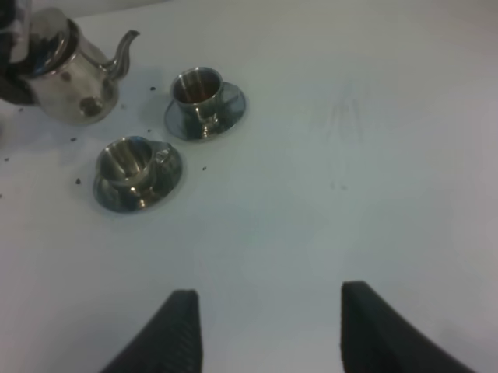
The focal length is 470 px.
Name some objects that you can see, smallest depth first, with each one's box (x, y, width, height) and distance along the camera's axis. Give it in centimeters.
1. metal saucer: [93, 141, 90, 72], 49.4 cm
2. metal cup: [96, 137, 66, 60], 49.5 cm
3. metal cup: [170, 67, 53, 57], 53.7 cm
4. metal saucer: [164, 82, 82, 59], 54.4 cm

